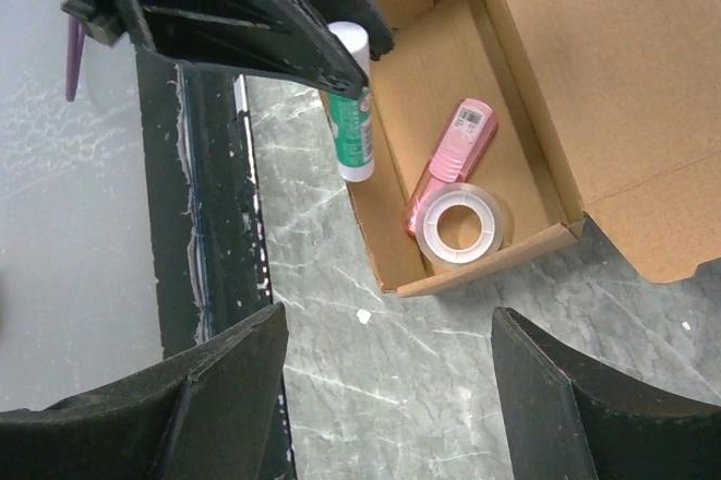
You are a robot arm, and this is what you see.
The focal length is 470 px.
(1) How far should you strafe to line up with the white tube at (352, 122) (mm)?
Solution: 19 mm left
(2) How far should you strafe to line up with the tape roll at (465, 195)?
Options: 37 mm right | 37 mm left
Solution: 37 mm right
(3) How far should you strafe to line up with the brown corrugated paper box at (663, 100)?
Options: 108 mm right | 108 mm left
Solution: 108 mm right
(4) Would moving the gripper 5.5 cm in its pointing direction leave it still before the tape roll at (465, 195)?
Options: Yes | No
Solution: Yes
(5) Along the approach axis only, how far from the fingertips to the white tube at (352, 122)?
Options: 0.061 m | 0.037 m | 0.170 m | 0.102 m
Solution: 0.102 m
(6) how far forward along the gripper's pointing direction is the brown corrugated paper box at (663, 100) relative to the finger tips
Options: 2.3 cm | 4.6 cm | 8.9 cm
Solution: 8.9 cm
